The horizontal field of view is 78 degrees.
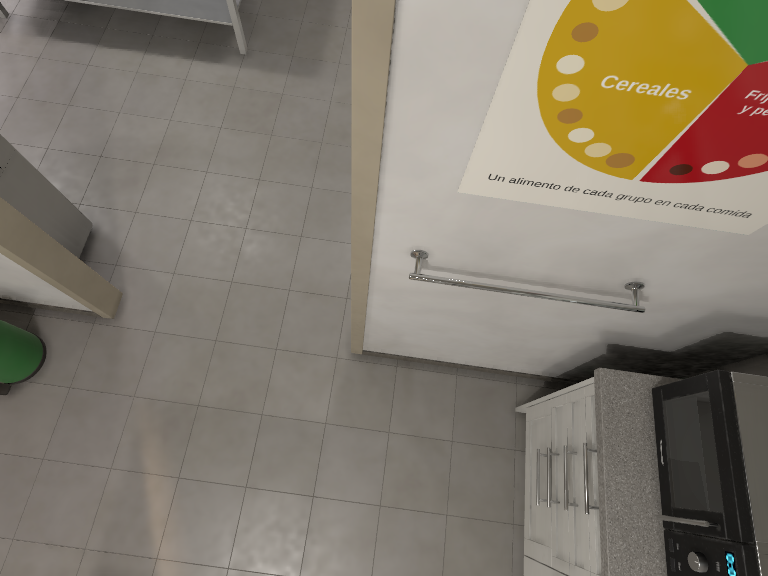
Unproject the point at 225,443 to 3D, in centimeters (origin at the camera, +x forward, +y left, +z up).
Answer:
(212.7, 71.6, -70.3)

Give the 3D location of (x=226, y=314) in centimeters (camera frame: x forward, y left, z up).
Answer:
(234.6, 78.5, -13.2)

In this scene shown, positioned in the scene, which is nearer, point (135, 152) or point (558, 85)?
point (558, 85)

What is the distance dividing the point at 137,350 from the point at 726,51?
7.838 ft

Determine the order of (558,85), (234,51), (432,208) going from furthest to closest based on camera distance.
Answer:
(234,51) → (432,208) → (558,85)

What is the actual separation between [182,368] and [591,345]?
5.917 ft

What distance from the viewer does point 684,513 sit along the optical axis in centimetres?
118.5

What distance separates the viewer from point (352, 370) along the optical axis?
2.285 metres

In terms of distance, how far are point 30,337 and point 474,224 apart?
2141mm

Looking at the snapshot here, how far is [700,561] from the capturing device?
1.087 metres

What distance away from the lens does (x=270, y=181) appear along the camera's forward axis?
2644 millimetres

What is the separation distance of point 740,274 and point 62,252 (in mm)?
2246

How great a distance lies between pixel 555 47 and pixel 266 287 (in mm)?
1999

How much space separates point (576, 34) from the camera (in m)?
0.598

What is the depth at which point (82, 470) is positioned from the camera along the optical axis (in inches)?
80.68

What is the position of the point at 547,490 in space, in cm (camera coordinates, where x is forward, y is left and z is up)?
(166.3, -57.8, -71.5)

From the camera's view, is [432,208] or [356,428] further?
[356,428]

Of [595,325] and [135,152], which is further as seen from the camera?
[135,152]

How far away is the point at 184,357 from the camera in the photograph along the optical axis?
2.255 m

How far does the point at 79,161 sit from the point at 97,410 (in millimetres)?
1397

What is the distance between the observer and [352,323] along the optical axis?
185.6 cm

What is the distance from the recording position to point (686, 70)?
62.5 centimetres

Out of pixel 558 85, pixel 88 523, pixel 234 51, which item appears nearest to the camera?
pixel 558 85
